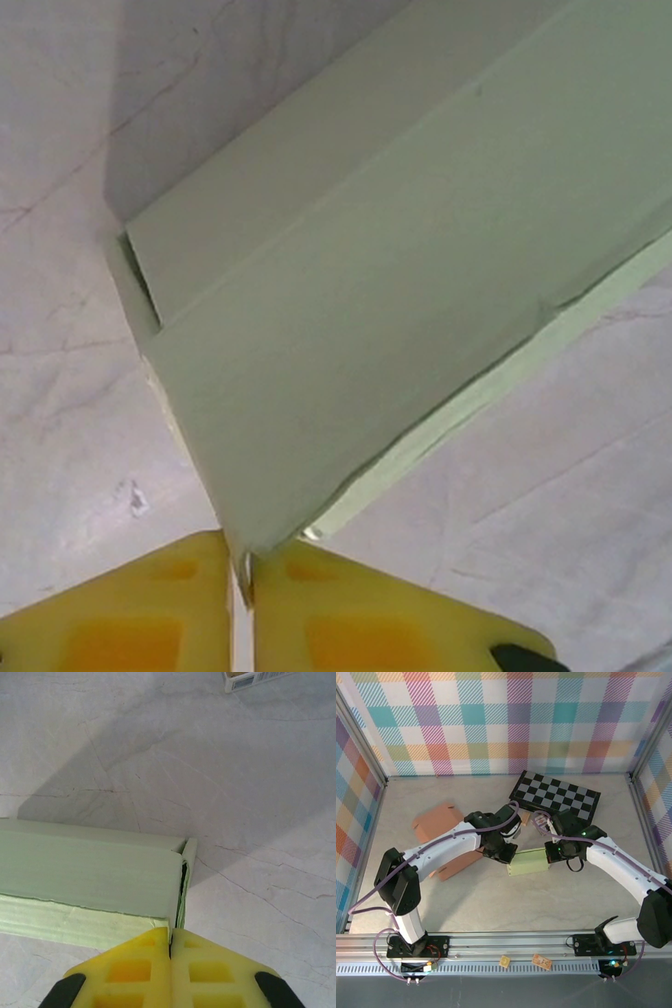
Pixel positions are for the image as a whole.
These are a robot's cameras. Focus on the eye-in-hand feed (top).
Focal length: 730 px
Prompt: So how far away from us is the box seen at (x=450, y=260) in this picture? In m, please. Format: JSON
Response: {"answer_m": 0.09}

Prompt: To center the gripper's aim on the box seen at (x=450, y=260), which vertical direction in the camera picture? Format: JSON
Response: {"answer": "up"}

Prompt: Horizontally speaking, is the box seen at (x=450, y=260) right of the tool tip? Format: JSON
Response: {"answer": true}

